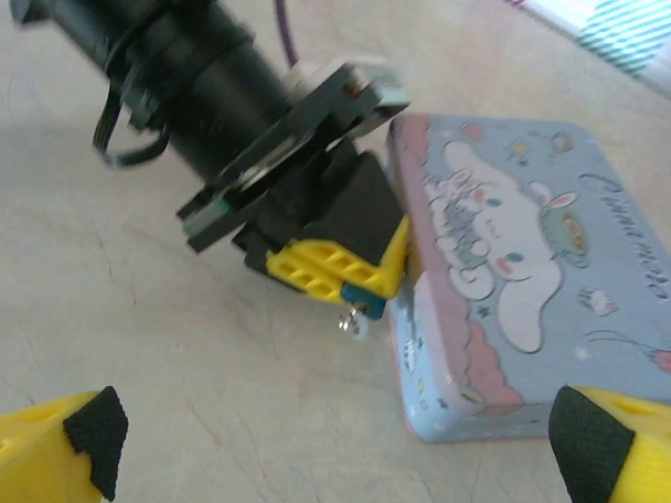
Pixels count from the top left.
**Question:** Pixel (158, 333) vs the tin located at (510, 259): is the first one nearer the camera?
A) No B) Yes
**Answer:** A)

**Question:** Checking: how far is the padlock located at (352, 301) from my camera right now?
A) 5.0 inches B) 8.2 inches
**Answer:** B)

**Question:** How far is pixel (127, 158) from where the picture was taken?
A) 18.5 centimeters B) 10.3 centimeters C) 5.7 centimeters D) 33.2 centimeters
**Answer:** A)

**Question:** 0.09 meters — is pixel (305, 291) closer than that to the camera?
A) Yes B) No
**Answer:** B)

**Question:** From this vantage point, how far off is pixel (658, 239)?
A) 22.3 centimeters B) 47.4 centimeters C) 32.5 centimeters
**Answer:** A)

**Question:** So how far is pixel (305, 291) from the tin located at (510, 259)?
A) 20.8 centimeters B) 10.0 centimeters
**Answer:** B)

